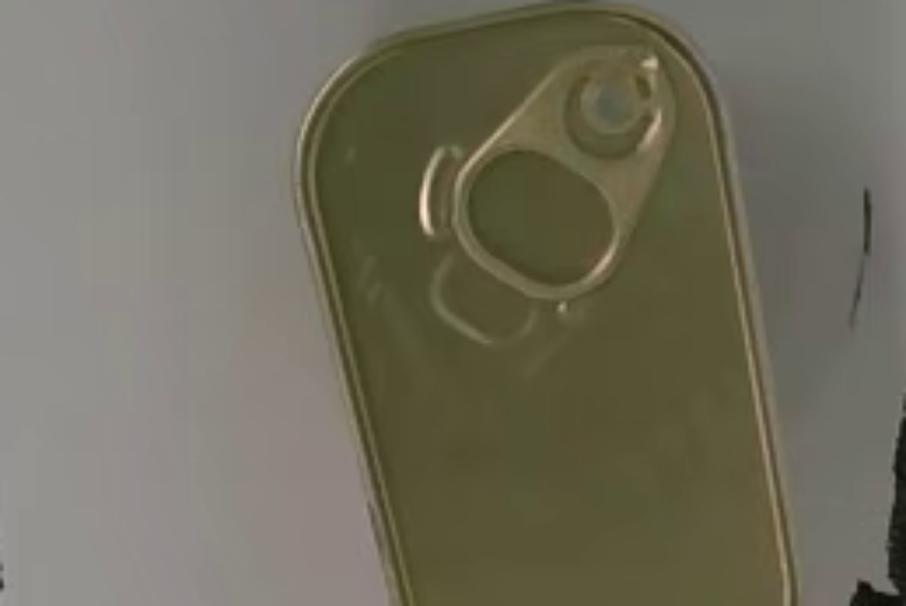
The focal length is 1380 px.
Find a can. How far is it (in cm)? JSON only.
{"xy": [519, 204], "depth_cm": 18.0}
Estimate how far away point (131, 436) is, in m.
0.235
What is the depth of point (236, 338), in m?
0.232
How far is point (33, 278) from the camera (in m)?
0.228
